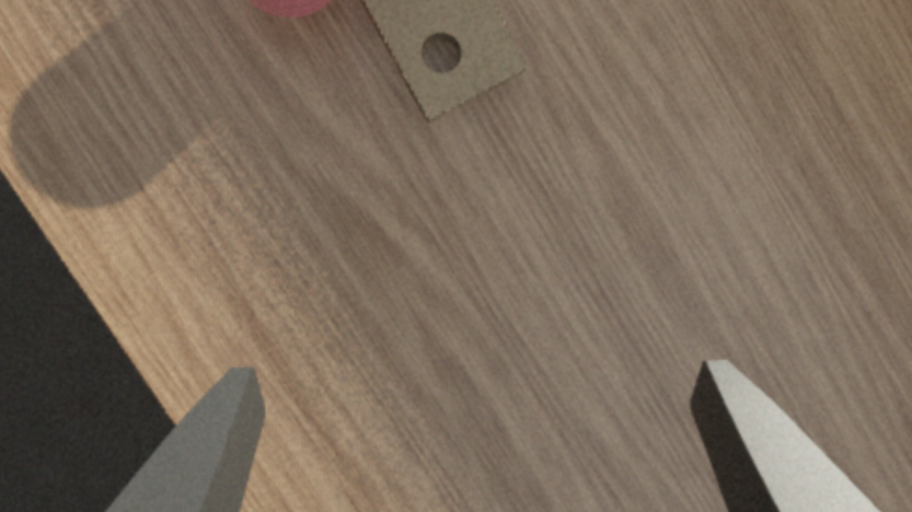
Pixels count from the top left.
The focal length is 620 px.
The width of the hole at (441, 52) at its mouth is 2.5 cm.
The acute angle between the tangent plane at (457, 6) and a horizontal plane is 0 degrees.
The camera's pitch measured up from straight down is 8 degrees.
